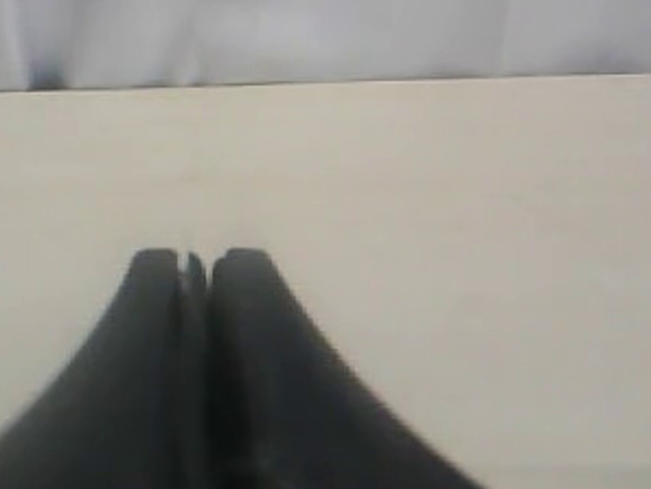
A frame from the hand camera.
line length point (x=53, y=472) to point (x=413, y=49) (centimetres): 63
spatial distance point (x=336, y=334) to point (x=283, y=321) (centimetres): 38
far object point (x=53, y=472) vs point (x=283, y=321): point (x=283, y=321)
point (x=336, y=334) depth value (centimetres): 48
depth to point (x=555, y=270) (centimetres): 53
